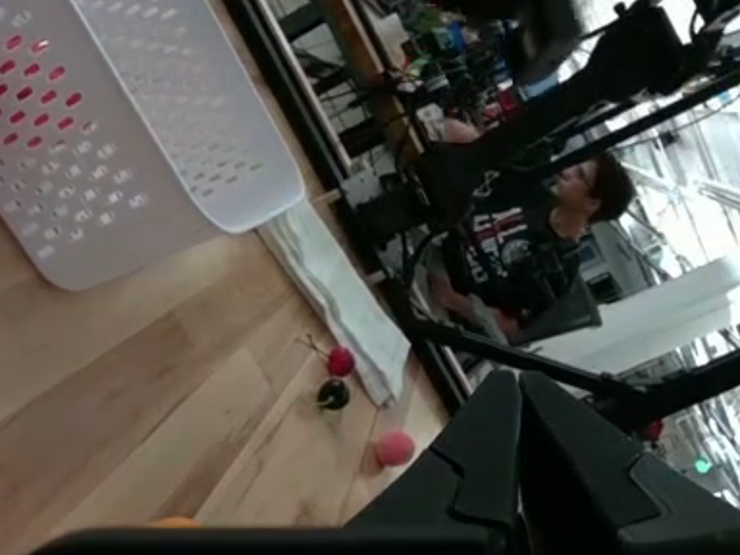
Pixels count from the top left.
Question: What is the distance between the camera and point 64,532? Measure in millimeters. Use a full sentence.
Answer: Seen from the camera, point 64,532 lies at a depth of 246 mm.

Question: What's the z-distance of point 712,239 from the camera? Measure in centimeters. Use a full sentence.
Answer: The estimated depth of point 712,239 from the camera is 439.1 cm.

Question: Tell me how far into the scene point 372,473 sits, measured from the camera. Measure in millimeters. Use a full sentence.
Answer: The camera is separated from point 372,473 by 507 mm.

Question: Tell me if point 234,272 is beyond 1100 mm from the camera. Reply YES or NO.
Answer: NO

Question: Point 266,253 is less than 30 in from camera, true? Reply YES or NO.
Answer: YES

